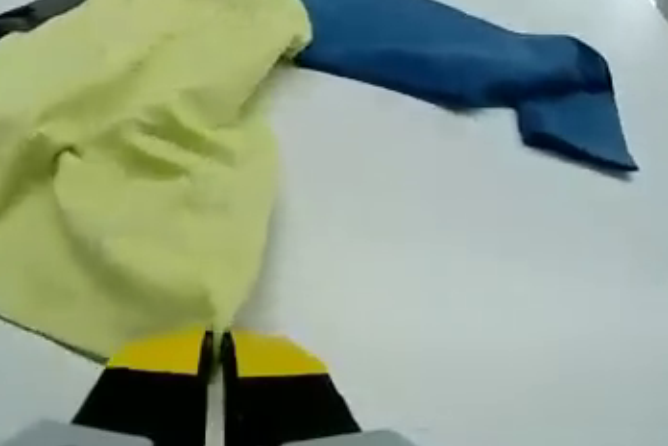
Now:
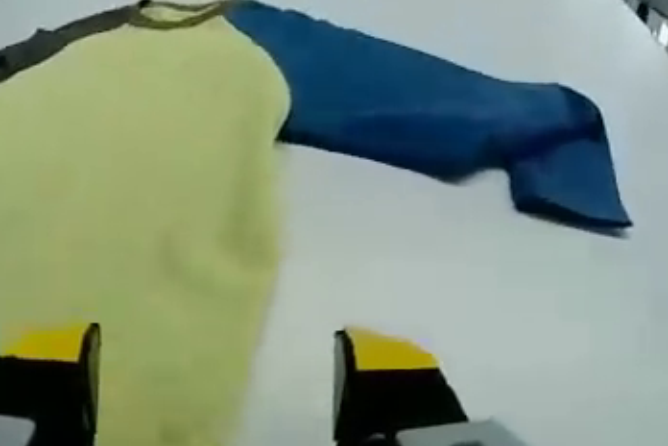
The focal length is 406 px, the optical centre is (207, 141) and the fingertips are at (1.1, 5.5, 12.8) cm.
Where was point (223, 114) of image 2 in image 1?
[245, 51]
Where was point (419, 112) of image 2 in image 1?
[431, 51]
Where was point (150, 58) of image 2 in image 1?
[181, 0]
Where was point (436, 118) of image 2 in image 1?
[447, 57]
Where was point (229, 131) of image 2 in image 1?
[255, 63]
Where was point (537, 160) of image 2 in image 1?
[545, 102]
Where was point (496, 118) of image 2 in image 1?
[504, 60]
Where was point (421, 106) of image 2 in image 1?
[433, 46]
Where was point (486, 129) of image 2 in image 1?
[495, 70]
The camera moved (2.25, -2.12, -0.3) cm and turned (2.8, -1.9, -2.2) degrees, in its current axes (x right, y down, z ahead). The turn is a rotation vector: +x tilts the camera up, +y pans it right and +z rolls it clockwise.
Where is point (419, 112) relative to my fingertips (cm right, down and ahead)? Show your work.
Match in image 1: (431, 51)
Lens distortion: too large to triangulate
Depth by eye ≈ 23.0 cm
Right of the camera ≈ 13.3 cm
Down from the camera ≈ -1.8 cm
From the fingertips = (right, down, depth) − fingertips = (13.3, -1.8, 23.0) − (1.1, 5.5, 12.8) = (12.2, -7.3, 10.2) cm
Would closing now pinch that exact spot? no
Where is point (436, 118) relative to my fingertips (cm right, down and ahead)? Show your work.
Match in image 1: (447, 57)
Lens distortion: too large to triangulate
Depth by eye ≈ 22.1 cm
Right of the camera ≈ 14.1 cm
Down from the camera ≈ -1.4 cm
From the fingertips = (right, down, depth) − fingertips = (14.1, -1.4, 22.1) − (1.1, 5.5, 12.8) = (13.0, -6.9, 9.3) cm
Would closing now pinch that exact spot? no
